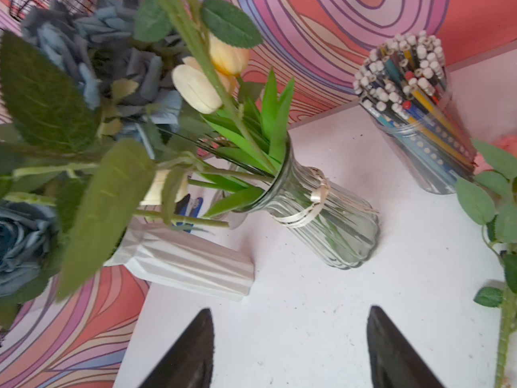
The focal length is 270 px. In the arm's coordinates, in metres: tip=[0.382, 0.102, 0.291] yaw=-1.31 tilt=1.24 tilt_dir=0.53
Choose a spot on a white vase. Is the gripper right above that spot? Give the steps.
White vase: pixel (170, 257)
Spot straight below the gripper: (465, 376)
Offset right in the picture ≈ -0.325 m
Offset up in the picture ≈ 0.139 m
Picture right, in the arm's axes = (cos(yaw), sin(yaw)) = (cos(-1.31), sin(-1.31)) = (0.258, -0.966)
Picture up, in the arm's axes = (-sin(yaw), cos(yaw)) = (0.966, 0.258)
Move = offset right × picture right + offset up × picture up = -0.325 × (0.258, -0.966) + 0.139 × (0.966, 0.258) = (0.050, 0.350) m
New position = tip + move = (0.382, 0.102) + (0.050, 0.350) = (0.432, 0.452) m
Length of the move = √(0.050² + 0.350²) = 0.354 m
Lined up (within 0.02 m)? 0.354 ≥ 0.02, so no
